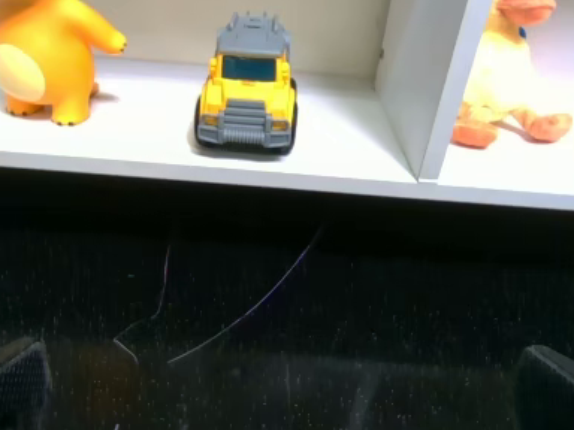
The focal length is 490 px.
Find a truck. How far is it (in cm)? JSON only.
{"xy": [247, 109], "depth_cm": 27.9}
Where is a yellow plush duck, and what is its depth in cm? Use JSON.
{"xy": [502, 85], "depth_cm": 33.2}
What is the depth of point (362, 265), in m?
0.372
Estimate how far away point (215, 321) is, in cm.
31.4
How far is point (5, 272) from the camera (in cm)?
34.0
